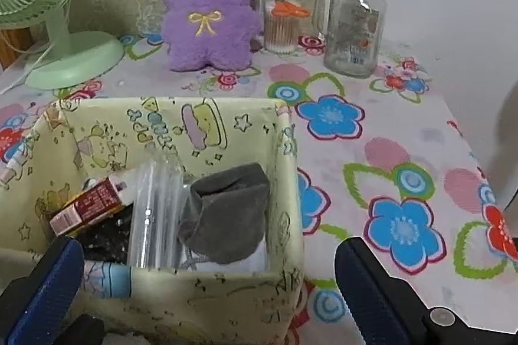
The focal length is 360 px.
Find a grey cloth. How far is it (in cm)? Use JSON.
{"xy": [222, 225], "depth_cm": 23.7}
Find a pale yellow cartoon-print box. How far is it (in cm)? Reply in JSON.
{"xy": [78, 140], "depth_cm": 30.7}
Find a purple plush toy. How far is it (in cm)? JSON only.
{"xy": [209, 26], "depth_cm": 46.9}
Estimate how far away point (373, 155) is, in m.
0.355
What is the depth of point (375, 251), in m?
0.269
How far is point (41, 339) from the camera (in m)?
0.076
